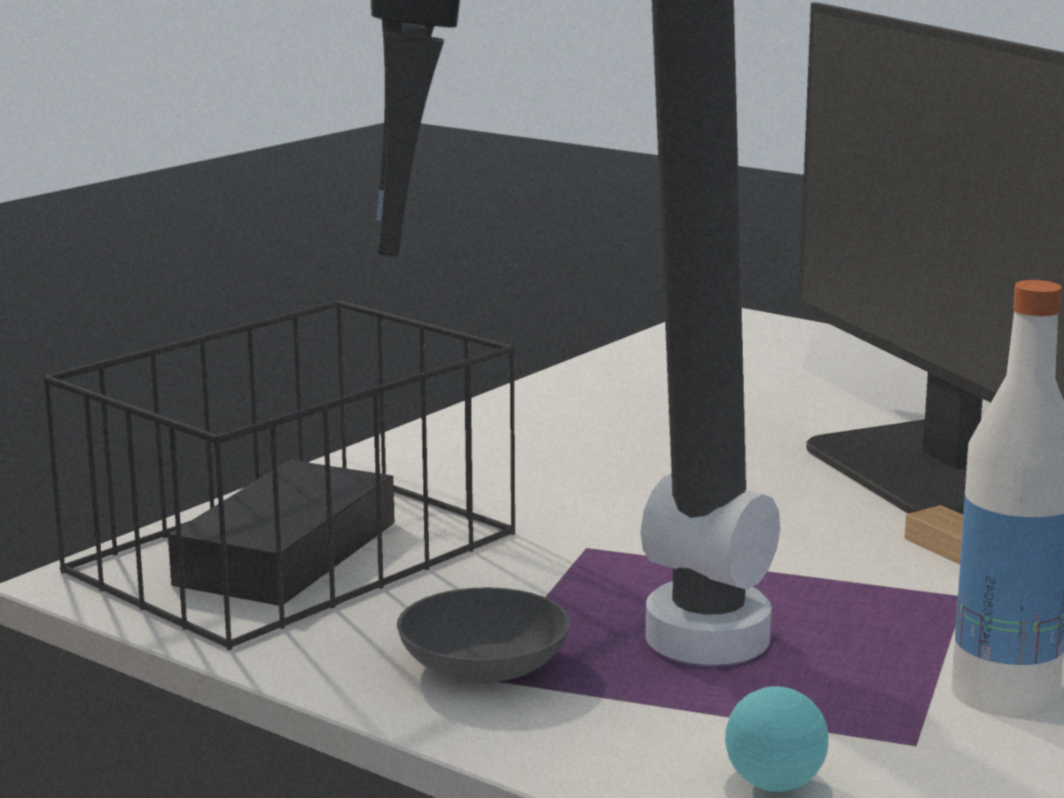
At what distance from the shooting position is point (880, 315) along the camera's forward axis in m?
1.858

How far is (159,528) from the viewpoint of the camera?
1.681 metres

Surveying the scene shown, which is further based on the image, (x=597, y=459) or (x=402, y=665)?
(x=597, y=459)

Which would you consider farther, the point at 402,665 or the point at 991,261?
the point at 991,261

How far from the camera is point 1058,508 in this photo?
129.5 centimetres

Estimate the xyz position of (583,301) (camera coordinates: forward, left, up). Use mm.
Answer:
(5015, -136, 256)

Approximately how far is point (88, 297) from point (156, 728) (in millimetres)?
2493

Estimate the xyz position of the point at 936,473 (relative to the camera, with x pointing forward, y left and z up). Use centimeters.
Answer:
(177.9, -37.6, -6.9)

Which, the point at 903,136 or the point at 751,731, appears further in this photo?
the point at 903,136

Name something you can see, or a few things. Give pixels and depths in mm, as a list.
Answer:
- bowl (483, 632): 1457 mm
- box (295, 528): 1558 mm

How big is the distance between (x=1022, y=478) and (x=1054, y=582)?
0.082m

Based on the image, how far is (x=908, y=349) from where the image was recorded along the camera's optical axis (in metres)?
1.820

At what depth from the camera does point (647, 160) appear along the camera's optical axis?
6.848m

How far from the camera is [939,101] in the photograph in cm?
172.3

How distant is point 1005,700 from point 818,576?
0.264 metres

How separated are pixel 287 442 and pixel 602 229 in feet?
6.811

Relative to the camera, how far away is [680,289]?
133.2 centimetres

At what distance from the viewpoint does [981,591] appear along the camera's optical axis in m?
1.324
